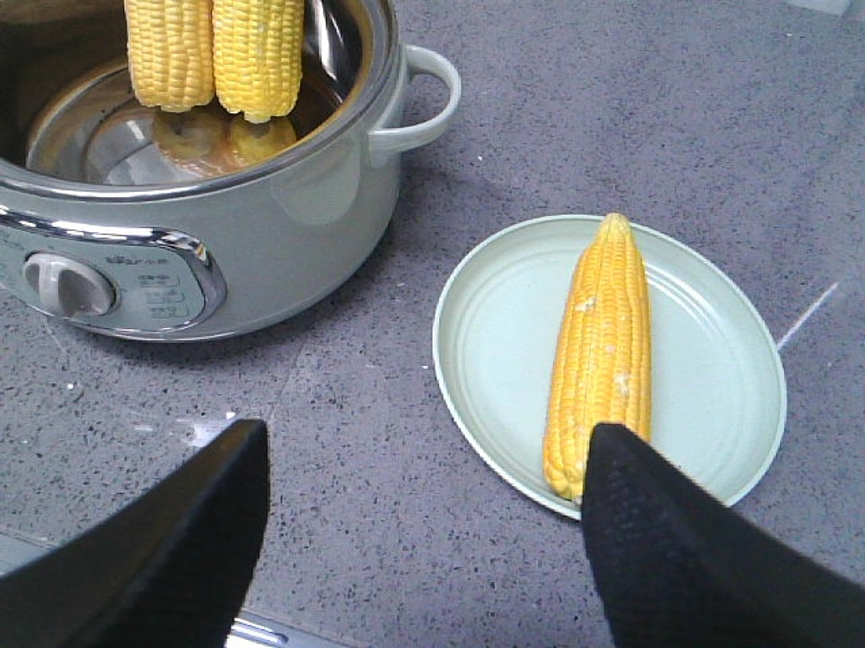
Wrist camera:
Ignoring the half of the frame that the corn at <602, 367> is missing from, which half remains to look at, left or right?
Right.

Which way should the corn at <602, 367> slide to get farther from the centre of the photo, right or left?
Right.

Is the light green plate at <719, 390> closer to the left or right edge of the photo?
Right.

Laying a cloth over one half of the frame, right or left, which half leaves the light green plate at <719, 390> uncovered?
Left.

